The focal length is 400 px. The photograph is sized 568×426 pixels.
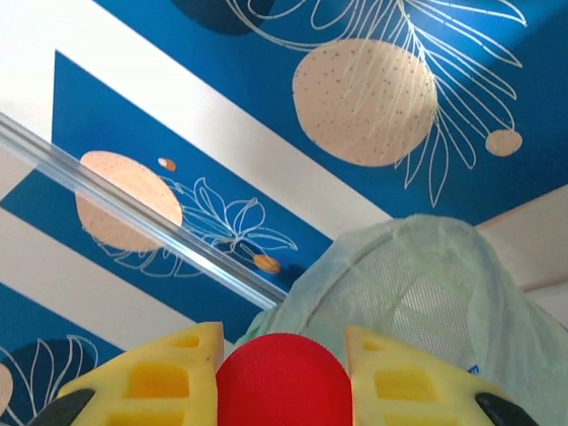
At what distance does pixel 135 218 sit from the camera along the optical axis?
794 millimetres

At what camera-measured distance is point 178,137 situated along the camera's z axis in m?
0.612

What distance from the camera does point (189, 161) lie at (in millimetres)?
648

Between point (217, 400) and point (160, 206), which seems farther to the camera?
point (160, 206)

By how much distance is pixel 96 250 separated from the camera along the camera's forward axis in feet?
2.482

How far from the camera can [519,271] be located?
567 millimetres

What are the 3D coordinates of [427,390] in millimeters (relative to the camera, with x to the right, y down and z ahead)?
(24, 30, 67)

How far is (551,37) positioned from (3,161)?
0.858 meters

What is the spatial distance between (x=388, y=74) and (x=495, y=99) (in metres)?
0.109

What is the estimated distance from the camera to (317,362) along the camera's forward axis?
74mm

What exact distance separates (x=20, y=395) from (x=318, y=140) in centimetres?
60.3

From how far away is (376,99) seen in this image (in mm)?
443

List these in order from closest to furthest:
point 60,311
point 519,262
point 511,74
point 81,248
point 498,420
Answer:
1. point 498,420
2. point 511,74
3. point 519,262
4. point 60,311
5. point 81,248

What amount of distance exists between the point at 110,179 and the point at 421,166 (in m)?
0.585

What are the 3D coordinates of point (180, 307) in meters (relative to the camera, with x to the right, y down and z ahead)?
(-0.206, 0.187, 0.792)

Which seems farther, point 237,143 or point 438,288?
point 237,143

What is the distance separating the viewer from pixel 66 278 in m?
0.713
